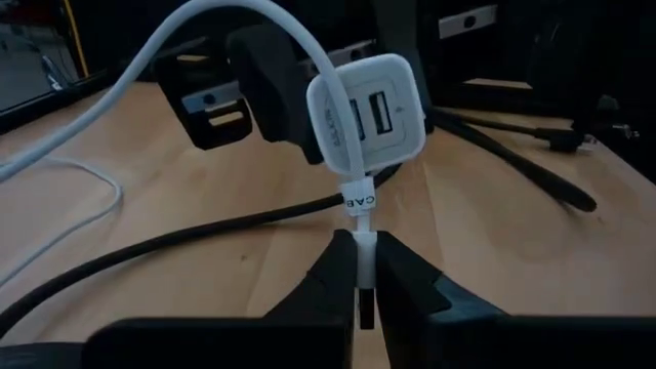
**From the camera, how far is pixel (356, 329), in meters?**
0.198

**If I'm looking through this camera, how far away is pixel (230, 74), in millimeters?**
177

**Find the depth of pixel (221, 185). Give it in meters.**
0.316

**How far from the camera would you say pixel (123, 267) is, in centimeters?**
22.7

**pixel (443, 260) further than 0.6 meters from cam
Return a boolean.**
False

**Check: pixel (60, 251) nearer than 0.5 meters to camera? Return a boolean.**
True

